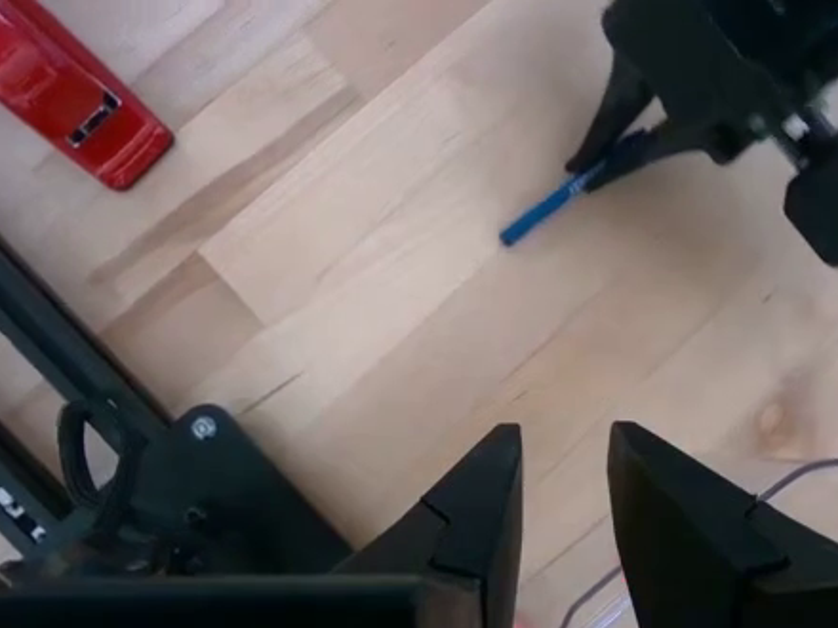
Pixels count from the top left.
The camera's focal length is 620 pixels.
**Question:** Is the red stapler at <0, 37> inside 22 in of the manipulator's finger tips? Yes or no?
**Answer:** Yes

